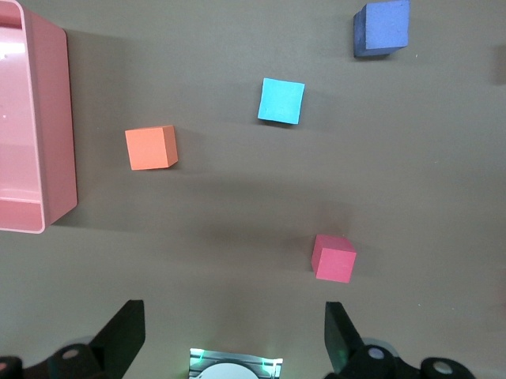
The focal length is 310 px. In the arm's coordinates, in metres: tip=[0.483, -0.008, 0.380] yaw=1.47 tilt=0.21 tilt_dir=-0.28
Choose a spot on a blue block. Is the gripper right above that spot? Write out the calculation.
Blue block: at (382, 23)
Spot straight below the gripper: (257, 164)
Gap right in the picture ≈ 0.177 m
Gap up in the picture ≈ 0.207 m
Picture right, in the arm's axes = (cos(yaw), sin(yaw)) = (cos(1.47), sin(1.47)) = (0.101, 0.995)
Picture up, in the arm's axes = (-sin(yaw), cos(yaw)) = (-0.995, 0.101)
Move = gap right * picture right + gap up * picture up = 0.177 * (0.101, 0.995) + 0.207 * (-0.995, 0.101) = (-0.188, 0.197) m
New position = tip + move = (0.483, -0.008) + (-0.188, 0.197) = (0.295, 0.189) m
Length of the move = sqrt((-0.188)^2 + 0.197^2) = 0.272 m
Lined up (within 0.02 m)? 0.272 >= 0.02, so no
